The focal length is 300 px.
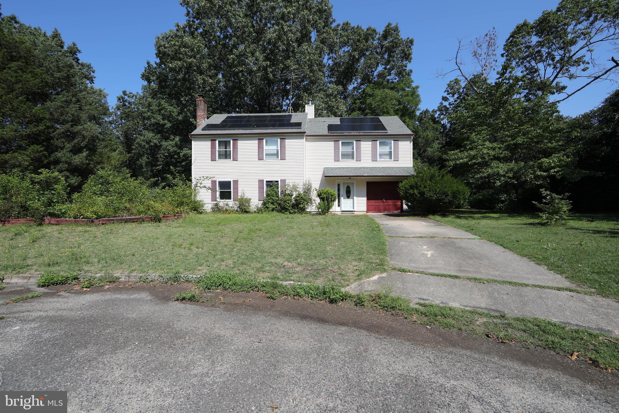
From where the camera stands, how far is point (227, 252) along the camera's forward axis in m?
7.49

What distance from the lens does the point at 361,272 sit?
5934mm

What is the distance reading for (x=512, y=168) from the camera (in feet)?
56.7

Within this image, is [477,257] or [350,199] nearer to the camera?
[477,257]

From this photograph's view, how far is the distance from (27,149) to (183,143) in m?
11.1

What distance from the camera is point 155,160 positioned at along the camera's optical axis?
29.5 m

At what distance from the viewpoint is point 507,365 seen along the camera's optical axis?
3008mm

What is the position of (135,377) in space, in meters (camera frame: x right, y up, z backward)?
(-1.60, -1.56, -2.71)

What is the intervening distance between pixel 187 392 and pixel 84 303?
3203mm

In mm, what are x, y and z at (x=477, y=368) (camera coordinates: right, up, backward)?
(1681, -1612, -2945)

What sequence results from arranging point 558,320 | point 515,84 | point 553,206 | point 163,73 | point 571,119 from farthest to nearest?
point 163,73 → point 571,119 → point 515,84 → point 553,206 → point 558,320

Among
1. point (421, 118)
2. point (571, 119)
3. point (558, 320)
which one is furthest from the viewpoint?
point (421, 118)

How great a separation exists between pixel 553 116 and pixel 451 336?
25.5m

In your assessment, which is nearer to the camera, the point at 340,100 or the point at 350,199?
the point at 350,199

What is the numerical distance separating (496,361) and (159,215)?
12434 millimetres

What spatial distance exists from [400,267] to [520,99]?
18.3 m

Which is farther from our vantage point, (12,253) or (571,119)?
(571,119)

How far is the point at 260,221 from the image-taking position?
14.1m

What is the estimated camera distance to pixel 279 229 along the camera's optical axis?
448 inches

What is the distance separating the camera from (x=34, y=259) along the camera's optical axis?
668cm

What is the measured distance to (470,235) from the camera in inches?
410

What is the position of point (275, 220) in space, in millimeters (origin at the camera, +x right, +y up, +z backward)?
(-1700, -701, -14555)

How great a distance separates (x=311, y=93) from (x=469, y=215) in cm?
1859
